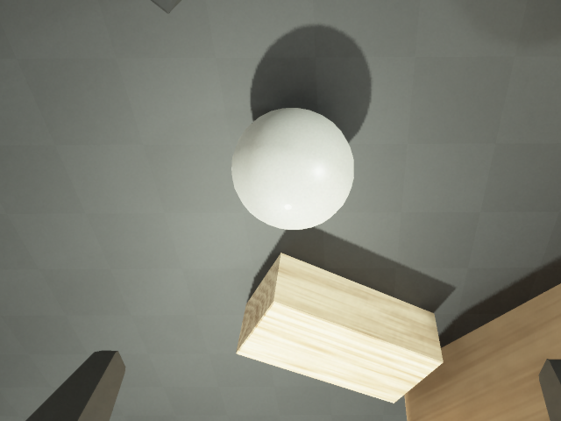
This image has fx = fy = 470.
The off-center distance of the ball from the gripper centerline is 1.3cm left.
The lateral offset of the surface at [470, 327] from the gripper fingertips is 6.6cm right.
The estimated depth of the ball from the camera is 13.6cm.
